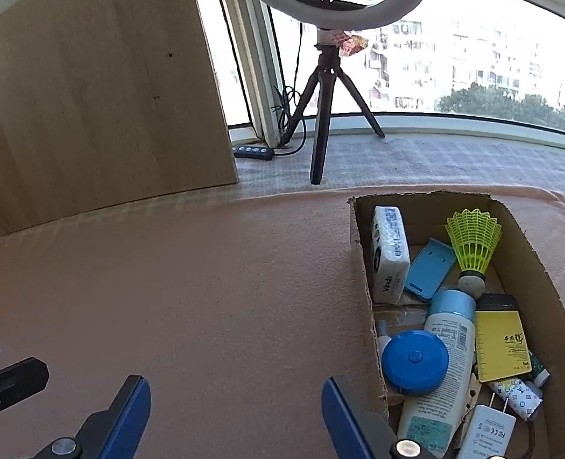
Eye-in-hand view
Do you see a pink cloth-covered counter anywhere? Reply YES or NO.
YES
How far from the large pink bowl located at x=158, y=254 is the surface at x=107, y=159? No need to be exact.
not in this picture
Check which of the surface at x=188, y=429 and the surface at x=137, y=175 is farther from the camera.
the surface at x=137, y=175
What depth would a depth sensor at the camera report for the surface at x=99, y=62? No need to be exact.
384mm
